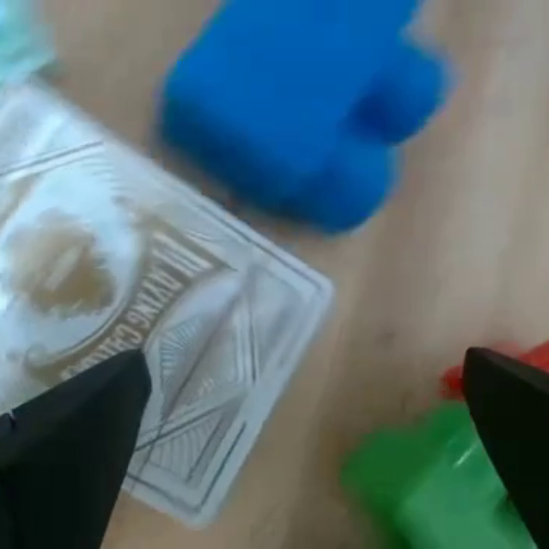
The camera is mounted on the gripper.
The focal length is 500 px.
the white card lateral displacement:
2.1 inches to the left
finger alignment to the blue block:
0.0 inches to the left; 2.1 inches up
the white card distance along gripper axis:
0.3 inches
